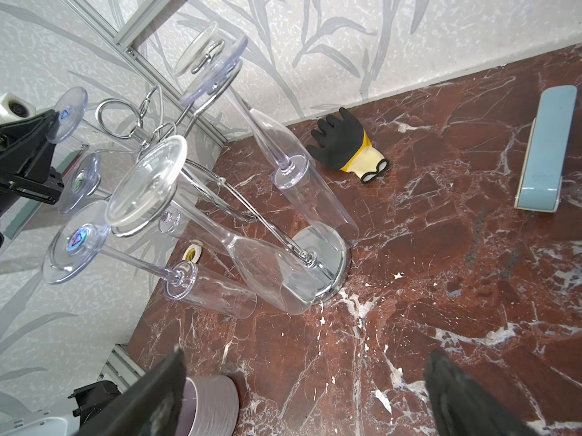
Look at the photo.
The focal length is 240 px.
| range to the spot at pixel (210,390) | 16 inches. |
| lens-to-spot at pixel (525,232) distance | 12 inches. |
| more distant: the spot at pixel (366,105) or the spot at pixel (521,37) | The spot at pixel (366,105). |
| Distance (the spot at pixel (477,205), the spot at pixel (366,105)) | 14 inches. |
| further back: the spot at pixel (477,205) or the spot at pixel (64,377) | The spot at pixel (64,377). |
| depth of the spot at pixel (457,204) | 15 inches. |
